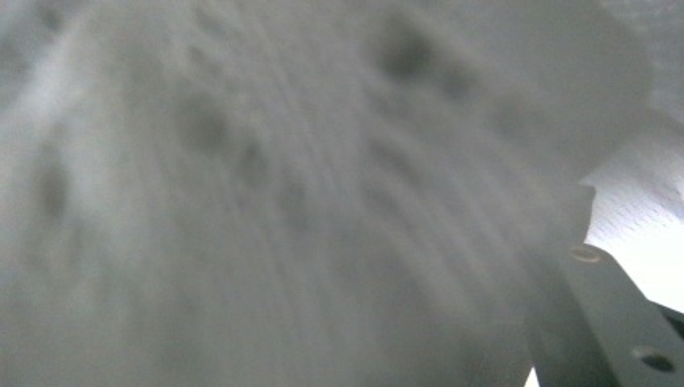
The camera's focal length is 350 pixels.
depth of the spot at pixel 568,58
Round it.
0.22 metres
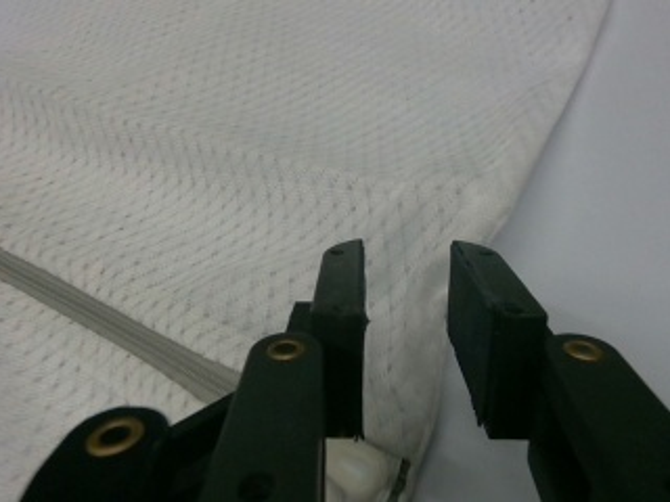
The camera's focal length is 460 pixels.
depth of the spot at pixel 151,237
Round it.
0.18 metres
